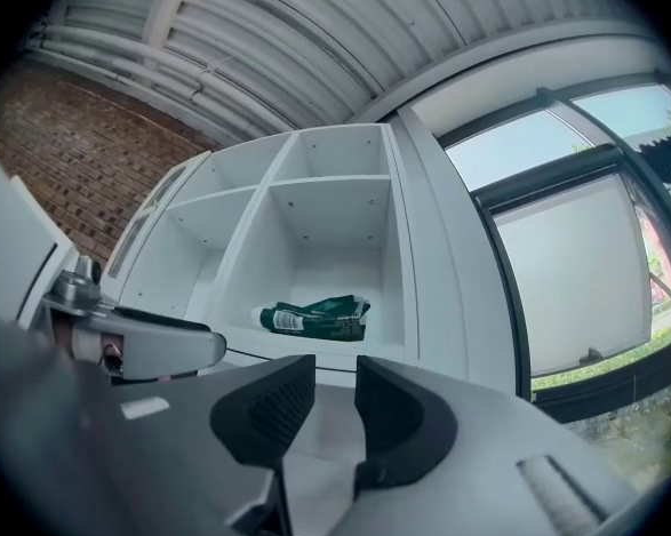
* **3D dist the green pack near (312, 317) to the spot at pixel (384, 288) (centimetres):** 21.9
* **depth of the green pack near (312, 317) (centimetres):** 21.8
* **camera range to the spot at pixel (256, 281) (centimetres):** 31.4
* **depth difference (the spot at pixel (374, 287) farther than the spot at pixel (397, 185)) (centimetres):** 16.6
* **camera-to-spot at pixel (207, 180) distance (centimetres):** 56.7
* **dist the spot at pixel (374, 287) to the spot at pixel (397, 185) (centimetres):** 26.0
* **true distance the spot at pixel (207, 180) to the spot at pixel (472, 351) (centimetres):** 99.9
